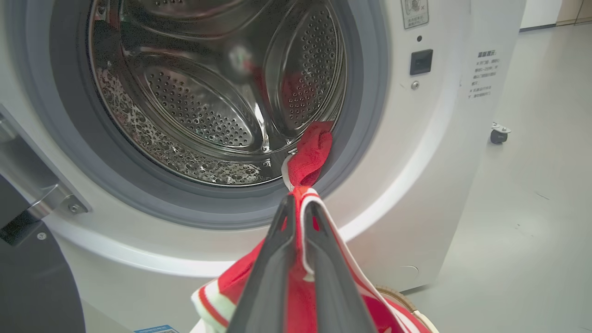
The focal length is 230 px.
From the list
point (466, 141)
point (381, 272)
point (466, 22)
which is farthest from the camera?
point (381, 272)

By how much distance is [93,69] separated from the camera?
24.2 cm

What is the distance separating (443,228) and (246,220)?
31.7 cm

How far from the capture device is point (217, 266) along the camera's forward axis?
1.091 feet

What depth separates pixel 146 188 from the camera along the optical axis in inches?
10.55

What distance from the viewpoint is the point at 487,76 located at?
0.738 feet

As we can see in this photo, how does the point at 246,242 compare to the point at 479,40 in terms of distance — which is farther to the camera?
the point at 246,242

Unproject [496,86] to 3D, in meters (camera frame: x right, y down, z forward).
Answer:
(0.214, -0.100, 0.232)

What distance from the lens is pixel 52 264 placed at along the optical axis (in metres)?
0.214

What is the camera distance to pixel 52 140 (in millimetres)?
211

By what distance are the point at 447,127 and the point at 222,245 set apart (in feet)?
1.062

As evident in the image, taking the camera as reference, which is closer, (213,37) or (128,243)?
(128,243)

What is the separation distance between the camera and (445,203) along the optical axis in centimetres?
33.1

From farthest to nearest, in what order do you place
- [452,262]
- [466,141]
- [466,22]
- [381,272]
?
[452,262] → [381,272] → [466,141] → [466,22]

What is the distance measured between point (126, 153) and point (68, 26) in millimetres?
134

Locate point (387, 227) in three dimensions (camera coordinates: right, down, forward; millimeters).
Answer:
(142, 75, 352)

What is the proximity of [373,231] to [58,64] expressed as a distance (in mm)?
412

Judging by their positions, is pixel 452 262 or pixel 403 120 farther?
pixel 452 262

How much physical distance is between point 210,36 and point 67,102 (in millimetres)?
349

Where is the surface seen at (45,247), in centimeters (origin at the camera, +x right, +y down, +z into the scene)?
(-24.9, 6.7, 21.1)

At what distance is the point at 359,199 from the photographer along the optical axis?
0.999ft

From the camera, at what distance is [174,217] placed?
0.955 ft

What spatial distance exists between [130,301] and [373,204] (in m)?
0.417
